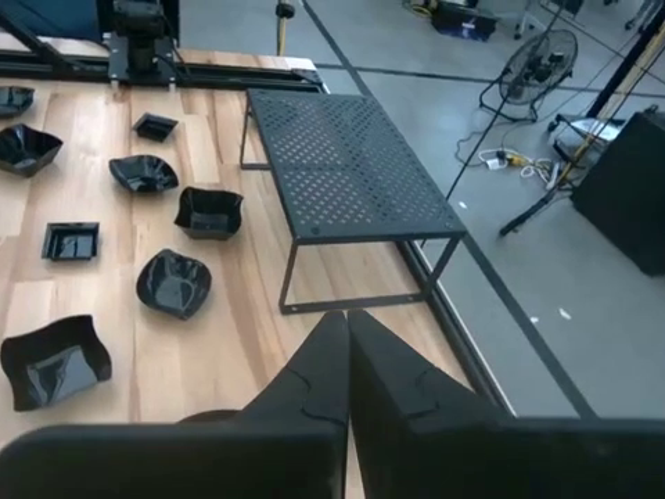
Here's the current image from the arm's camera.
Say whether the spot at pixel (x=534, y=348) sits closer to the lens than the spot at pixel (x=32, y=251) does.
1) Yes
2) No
2
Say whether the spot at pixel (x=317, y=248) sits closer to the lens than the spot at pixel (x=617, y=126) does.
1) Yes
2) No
1
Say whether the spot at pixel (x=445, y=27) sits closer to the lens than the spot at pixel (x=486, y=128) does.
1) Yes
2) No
2
